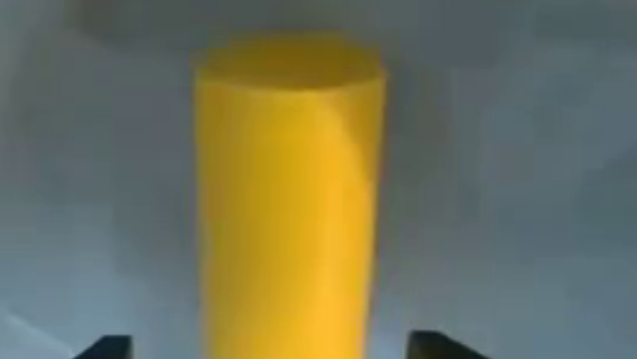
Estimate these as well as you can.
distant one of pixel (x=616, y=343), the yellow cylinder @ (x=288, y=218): Pixel (x=616, y=343).
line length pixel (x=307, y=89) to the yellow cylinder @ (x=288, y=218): 21 millimetres.
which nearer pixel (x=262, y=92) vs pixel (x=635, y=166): Pixel (x=262, y=92).
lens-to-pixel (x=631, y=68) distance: 144 millimetres.
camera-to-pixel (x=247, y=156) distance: 123 millimetres.
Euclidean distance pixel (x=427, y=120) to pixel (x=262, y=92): 40 millimetres.
